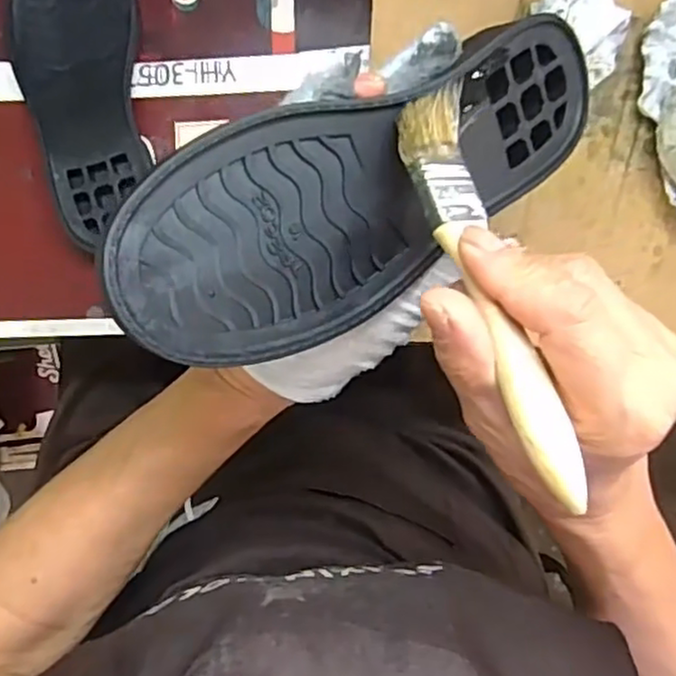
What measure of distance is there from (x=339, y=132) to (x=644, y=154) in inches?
10.43

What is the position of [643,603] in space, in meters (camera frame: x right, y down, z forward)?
(0.130, 0.113, 0.296)

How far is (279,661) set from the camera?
213 mm

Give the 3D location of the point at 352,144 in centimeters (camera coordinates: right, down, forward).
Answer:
(0.5, -6.7, 24.2)

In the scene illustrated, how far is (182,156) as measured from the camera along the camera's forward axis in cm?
20.8

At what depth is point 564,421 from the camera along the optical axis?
21.4 cm

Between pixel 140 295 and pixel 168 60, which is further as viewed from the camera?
pixel 168 60

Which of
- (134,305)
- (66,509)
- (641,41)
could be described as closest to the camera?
(134,305)

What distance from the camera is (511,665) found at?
242 mm

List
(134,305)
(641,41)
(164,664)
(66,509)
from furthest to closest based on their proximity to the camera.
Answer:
(641,41) → (66,509) → (164,664) → (134,305)

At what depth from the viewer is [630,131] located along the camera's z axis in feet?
1.39

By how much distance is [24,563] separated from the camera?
308 mm

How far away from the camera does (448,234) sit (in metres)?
0.23

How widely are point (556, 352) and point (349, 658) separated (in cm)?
11.6

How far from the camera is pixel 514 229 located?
0.42 metres

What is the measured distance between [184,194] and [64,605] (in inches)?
8.26

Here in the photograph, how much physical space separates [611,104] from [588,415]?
283 mm

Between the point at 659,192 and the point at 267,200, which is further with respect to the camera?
the point at 659,192

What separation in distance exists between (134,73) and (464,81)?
0.869ft

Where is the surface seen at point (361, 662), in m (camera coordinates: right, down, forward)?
(0.008, 0.103, 0.221)

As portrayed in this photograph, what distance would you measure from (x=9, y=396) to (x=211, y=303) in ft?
3.71

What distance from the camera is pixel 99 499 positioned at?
1.001 ft

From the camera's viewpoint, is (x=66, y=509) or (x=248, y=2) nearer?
(x=66, y=509)
